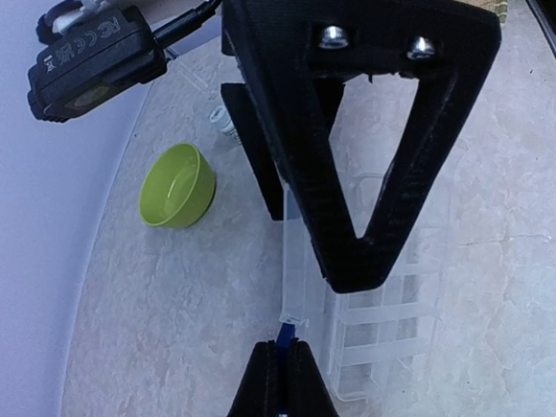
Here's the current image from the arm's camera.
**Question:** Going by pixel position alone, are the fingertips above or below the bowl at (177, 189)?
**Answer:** Below

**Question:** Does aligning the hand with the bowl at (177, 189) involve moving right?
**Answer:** Nope

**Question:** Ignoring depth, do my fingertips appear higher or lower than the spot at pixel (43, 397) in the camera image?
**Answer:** Higher

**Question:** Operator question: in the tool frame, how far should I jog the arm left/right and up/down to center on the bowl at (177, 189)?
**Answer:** 5.2 inches to the left; 4.3 inches down

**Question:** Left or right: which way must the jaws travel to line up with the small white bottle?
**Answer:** Left

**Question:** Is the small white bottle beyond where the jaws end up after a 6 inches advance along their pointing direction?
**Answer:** Yep

